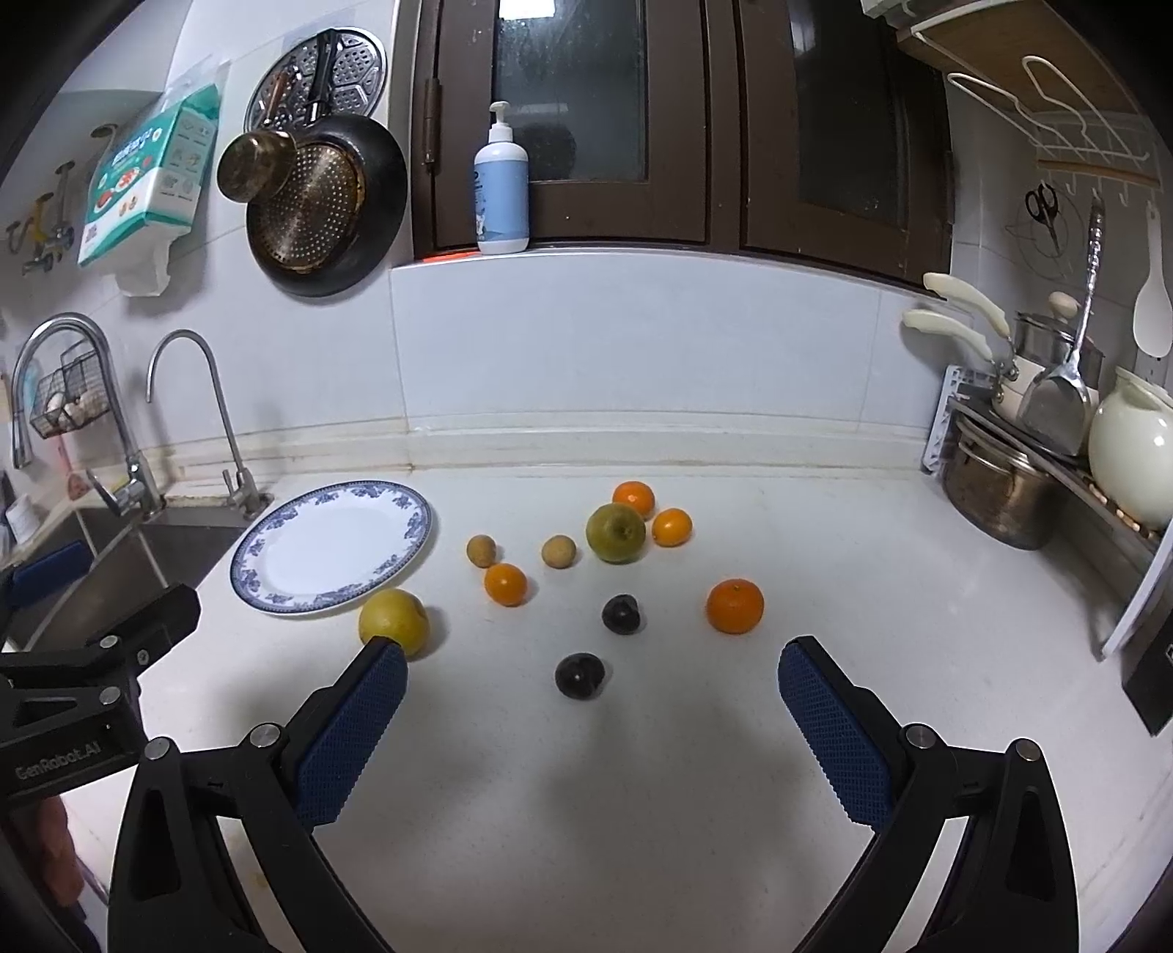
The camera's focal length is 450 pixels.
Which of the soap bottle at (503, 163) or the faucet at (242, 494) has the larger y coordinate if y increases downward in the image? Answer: the faucet
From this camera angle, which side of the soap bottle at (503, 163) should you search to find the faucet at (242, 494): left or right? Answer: left
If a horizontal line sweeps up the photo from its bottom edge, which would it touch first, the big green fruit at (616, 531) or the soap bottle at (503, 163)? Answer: the big green fruit
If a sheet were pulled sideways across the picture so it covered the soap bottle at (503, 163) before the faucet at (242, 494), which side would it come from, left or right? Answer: right
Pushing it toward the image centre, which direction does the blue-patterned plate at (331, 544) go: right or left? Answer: right
